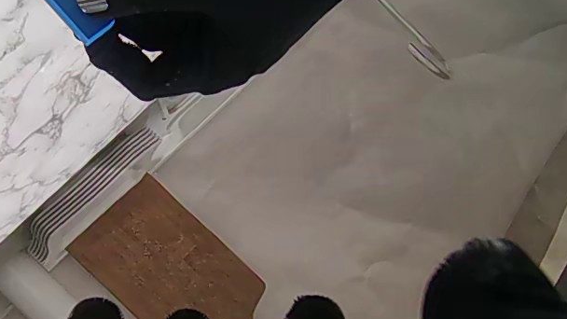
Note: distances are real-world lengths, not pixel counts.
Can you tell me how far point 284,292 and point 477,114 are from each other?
0.468 m

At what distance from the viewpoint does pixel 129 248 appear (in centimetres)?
69.1

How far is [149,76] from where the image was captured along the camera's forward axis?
284 mm

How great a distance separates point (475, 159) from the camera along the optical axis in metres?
0.933

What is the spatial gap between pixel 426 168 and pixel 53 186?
1.920ft

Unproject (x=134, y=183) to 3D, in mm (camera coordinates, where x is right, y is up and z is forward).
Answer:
(-215, -34, 715)

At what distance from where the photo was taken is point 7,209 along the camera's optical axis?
1.621 feet

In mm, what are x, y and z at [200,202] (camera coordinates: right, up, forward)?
(-125, -65, 751)

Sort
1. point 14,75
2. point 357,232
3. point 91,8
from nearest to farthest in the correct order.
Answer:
1. point 91,8
2. point 14,75
3. point 357,232

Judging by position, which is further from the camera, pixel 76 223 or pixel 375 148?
pixel 375 148

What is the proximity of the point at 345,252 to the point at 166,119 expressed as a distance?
331 millimetres

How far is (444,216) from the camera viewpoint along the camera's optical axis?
2.857 feet

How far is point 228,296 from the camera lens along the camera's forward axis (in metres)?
0.714

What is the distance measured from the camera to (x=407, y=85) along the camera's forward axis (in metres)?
0.921

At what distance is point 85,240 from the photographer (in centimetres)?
67.2

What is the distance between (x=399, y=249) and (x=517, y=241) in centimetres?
21.8

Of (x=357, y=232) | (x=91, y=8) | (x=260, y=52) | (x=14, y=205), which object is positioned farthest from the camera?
(x=357, y=232)

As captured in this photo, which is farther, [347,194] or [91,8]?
[347,194]

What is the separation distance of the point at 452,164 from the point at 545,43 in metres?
0.332

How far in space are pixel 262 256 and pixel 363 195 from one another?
7.42 inches

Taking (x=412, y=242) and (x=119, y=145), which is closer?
(x=119, y=145)

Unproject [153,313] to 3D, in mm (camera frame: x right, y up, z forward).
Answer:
(-177, -213, 668)

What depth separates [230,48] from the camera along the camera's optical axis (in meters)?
0.271
